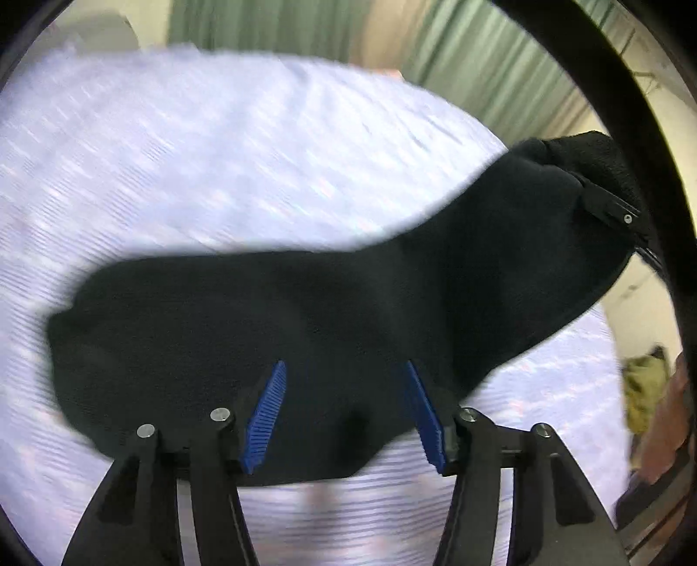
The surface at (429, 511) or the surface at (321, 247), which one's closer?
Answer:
the surface at (429, 511)
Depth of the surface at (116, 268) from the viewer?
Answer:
0.161 metres
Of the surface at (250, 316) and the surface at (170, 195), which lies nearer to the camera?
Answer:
the surface at (250, 316)
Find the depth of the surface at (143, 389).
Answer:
0.132 metres
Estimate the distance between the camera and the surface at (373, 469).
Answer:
0.169 metres
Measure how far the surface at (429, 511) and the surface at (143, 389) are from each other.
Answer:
0.234 metres
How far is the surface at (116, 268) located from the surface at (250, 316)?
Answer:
0.129 metres
